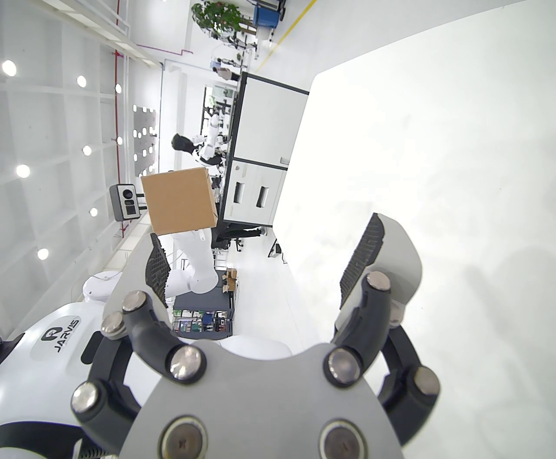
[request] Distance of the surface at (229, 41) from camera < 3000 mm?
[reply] no
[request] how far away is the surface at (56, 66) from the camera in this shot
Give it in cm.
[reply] I'd estimate 382.0 cm.
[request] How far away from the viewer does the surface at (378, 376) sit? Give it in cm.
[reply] 29.5 cm or so.
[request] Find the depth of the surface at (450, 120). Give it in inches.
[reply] The camera is 9.7 in from the surface at (450, 120).
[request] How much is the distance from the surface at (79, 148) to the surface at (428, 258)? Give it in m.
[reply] Just about 6.945 m.
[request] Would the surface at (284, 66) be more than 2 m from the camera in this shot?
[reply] yes
